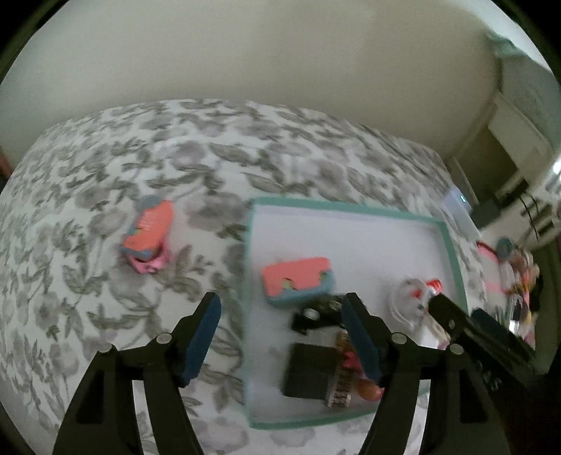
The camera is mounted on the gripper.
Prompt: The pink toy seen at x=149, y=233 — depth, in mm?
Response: 195 mm

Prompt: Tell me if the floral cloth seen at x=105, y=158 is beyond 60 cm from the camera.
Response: no

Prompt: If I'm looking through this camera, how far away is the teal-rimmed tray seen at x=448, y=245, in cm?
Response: 26.2 cm

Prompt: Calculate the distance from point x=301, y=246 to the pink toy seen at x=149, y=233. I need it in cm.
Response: 16.9 cm

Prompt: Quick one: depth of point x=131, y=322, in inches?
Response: 7.1 in

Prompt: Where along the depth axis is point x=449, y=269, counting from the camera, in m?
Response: 0.256 m

